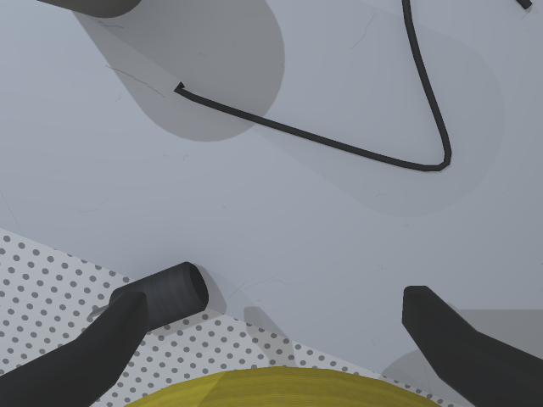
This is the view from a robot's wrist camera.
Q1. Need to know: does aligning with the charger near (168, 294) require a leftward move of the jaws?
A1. Yep.

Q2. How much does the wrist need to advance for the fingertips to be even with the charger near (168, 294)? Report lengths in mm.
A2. Approx. 51 mm.

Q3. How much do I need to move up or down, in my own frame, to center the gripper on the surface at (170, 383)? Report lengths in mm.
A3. Down by 94 mm.

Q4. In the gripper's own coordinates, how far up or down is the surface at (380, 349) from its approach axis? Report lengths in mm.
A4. Down by 70 mm.

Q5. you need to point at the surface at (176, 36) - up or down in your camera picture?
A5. Up.

